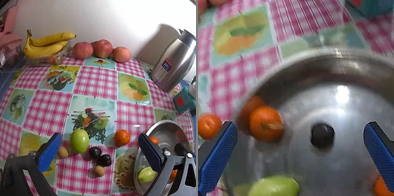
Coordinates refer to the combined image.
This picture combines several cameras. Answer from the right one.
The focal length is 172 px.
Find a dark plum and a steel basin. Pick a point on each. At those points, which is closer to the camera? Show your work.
Dark plum: at (322, 135), depth ≈ 16.2 cm
Steel basin: at (359, 65), depth ≈ 18.7 cm
Comparison: 16.2 < 18.7
Closer: dark plum
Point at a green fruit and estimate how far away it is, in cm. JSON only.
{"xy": [273, 195], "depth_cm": 13.0}
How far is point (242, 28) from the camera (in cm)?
28.8
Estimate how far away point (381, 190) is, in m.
0.118
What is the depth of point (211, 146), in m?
0.079
